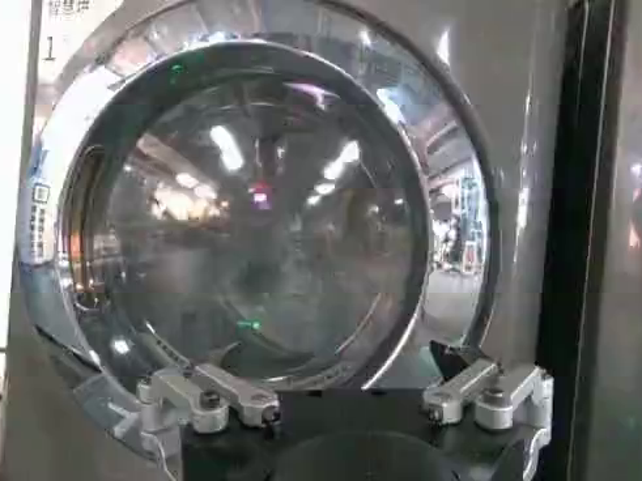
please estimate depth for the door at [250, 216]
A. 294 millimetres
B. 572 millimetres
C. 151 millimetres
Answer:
B
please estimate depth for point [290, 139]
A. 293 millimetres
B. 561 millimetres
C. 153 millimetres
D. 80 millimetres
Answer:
B
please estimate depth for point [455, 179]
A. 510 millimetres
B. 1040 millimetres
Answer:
A
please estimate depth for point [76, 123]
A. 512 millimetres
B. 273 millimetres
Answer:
A
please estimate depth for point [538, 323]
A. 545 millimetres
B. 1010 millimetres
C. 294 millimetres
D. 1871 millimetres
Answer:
A
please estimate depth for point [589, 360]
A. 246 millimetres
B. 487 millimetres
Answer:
B
